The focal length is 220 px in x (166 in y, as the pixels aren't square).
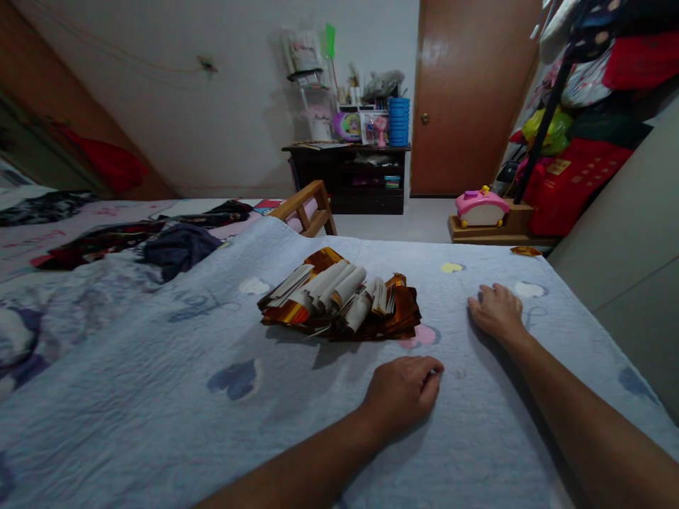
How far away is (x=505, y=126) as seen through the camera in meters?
1.609

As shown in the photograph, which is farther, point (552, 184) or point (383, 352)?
point (552, 184)

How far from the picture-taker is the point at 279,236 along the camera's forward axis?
691mm

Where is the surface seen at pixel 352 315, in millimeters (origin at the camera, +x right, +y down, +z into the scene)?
(21, 124, 342)

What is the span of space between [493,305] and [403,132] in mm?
1648

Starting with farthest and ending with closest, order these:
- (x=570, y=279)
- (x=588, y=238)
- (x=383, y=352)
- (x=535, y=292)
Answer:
(x=570, y=279), (x=588, y=238), (x=535, y=292), (x=383, y=352)

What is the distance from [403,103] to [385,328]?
1.727m

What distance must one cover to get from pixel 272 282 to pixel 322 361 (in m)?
0.296

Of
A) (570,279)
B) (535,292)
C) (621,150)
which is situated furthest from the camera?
(570,279)

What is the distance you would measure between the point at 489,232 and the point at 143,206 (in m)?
1.809

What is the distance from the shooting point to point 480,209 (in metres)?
0.926

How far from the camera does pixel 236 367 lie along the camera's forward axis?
0.399 meters

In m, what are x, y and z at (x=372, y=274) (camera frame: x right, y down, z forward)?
(0.082, 0.063, 0.528)

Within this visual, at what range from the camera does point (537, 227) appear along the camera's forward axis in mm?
838

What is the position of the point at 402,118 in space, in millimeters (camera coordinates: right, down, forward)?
(405, -1172, 1346)

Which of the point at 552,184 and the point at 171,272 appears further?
the point at 552,184

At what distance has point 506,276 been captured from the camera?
44.7cm

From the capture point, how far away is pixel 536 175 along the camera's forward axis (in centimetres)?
77.4

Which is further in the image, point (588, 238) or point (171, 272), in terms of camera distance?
point (588, 238)

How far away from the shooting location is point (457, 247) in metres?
0.569

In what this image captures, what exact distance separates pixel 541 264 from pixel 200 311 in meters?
0.759

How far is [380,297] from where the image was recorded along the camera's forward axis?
1.138 ft

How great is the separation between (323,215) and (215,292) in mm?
733
